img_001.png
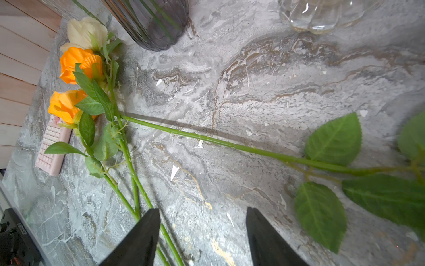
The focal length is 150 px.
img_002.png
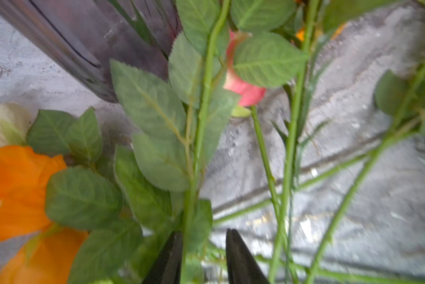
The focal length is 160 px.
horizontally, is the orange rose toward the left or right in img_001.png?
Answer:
left
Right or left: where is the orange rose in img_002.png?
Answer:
left
